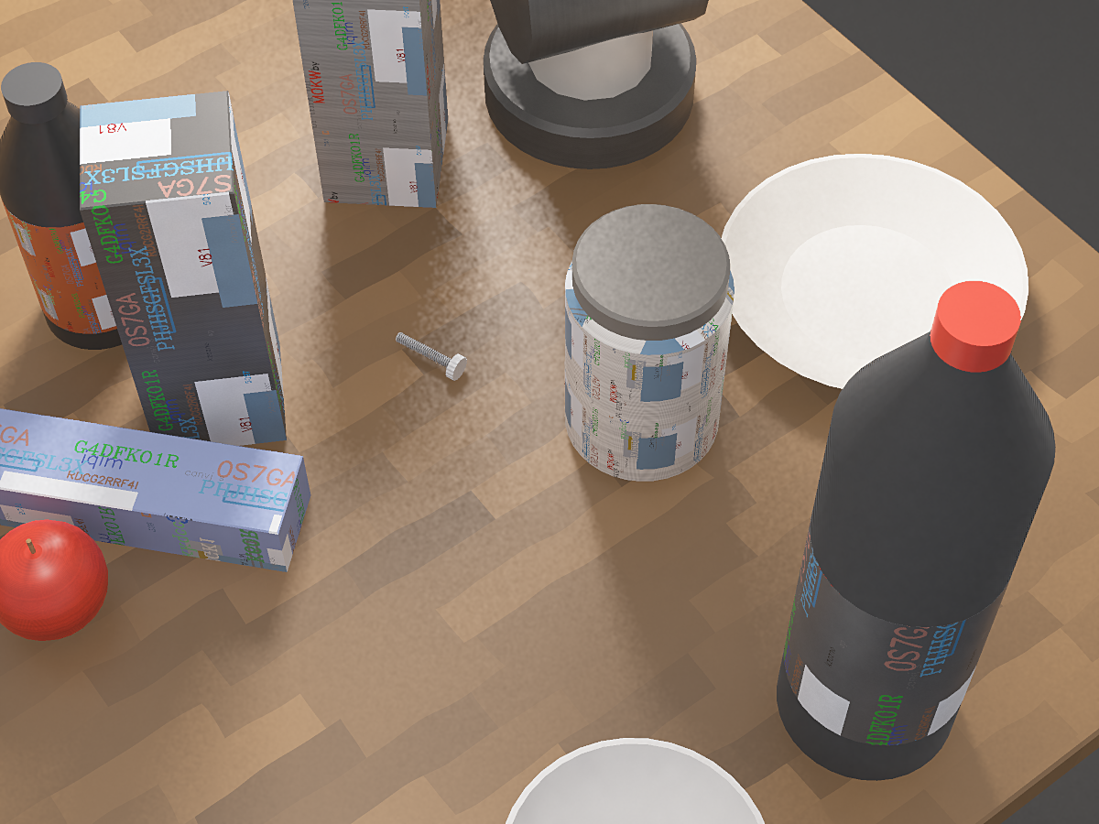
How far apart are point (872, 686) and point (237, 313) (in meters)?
0.35

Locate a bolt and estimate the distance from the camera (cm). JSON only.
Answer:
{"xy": [451, 364], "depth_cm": 103.9}

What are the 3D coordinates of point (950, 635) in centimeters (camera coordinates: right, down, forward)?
(16.9, 9.4, 79.5)

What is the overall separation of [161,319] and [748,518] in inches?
12.61

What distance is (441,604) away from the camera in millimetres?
968

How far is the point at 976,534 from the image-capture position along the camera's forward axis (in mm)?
725

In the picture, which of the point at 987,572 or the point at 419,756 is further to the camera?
the point at 419,756

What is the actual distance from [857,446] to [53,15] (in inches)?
27.89

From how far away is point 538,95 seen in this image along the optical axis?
3.694ft

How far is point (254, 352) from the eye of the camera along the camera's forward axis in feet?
3.15

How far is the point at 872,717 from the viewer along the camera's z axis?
85.7 centimetres

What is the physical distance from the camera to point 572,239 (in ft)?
3.63

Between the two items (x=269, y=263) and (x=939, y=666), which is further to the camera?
(x=269, y=263)

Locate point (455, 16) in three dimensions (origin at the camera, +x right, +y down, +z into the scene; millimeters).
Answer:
(-60, -255, 1215)

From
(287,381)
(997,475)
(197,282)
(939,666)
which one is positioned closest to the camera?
(997,475)

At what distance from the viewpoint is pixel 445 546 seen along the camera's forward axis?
98.8 cm

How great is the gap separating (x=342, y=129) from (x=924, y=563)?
475 millimetres

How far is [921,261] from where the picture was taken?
109.1 centimetres
